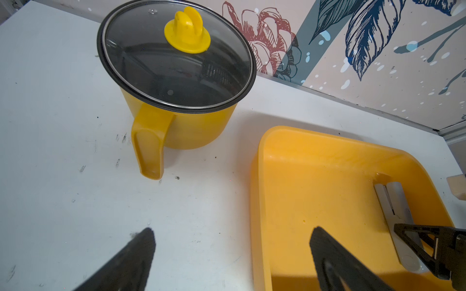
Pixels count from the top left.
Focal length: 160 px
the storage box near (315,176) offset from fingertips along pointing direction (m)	0.19
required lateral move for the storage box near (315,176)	right
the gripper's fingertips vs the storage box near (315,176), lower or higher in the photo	lower
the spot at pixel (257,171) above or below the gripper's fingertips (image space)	above
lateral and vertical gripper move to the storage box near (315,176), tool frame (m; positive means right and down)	(0.16, 0.11)
